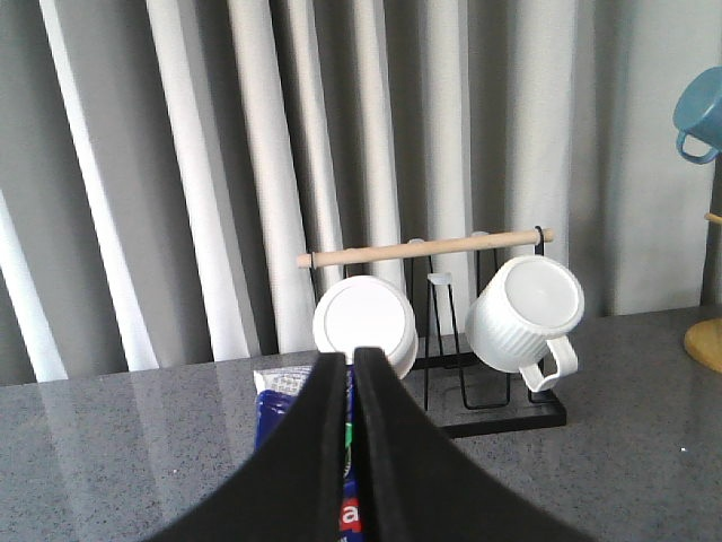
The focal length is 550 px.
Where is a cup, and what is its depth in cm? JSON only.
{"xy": [520, 321], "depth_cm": 45.4}
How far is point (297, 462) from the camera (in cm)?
7.3
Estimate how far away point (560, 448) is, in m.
0.502
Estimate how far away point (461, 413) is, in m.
0.554
